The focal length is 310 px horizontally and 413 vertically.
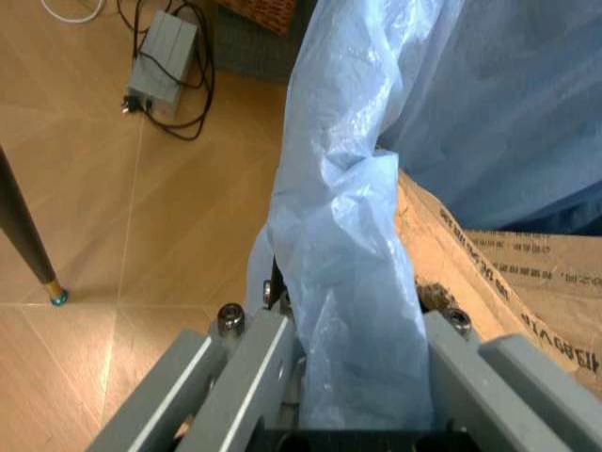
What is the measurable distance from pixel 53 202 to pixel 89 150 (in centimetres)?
13.8

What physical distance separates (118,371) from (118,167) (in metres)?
0.407

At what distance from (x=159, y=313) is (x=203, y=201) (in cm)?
25.7

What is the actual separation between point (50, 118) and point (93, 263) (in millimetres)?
341

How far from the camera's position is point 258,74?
105.3 cm

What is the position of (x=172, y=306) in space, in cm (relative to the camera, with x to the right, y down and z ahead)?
(-32.8, 14.8, 78.0)

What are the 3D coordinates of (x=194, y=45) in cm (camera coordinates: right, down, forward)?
(-34.4, -44.2, 98.0)

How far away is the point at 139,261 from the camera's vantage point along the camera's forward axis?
31.01 inches

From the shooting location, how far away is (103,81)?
2.942 ft

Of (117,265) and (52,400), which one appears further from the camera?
(117,265)

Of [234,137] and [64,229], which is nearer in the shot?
[64,229]

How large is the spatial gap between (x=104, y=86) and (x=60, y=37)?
0.175 meters

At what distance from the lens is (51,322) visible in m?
0.698

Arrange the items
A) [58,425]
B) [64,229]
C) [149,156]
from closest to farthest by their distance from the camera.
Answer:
[58,425], [64,229], [149,156]

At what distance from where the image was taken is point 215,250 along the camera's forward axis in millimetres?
854

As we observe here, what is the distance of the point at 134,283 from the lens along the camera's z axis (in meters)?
0.770

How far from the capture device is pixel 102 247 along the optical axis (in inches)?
30.38

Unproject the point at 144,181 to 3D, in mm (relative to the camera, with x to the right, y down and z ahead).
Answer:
(-437, -100, 849)

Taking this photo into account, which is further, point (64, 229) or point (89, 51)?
point (89, 51)

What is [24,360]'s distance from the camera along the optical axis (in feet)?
2.181

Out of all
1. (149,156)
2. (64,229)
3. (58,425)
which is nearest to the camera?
(58,425)

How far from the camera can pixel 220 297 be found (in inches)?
32.25

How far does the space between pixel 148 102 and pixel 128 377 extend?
0.572 m
